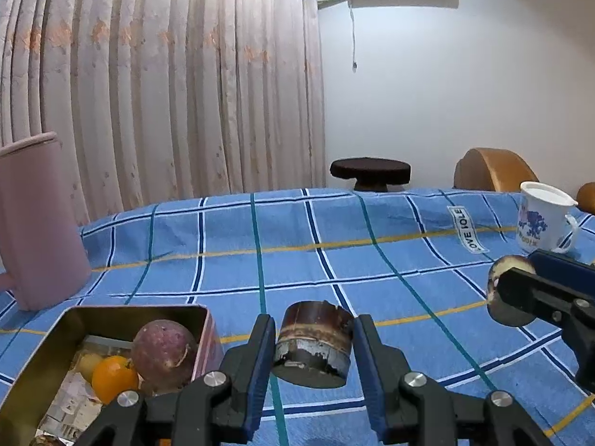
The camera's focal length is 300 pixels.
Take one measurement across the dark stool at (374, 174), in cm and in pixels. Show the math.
Real span ≈ 59.3 cm
Edges: (331, 172), (410, 177)
Span in pixels = √((410 − 331)² + (177 − 172)²) = 79 px
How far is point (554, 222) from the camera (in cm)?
32.9
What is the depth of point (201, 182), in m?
1.381
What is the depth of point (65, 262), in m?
0.288
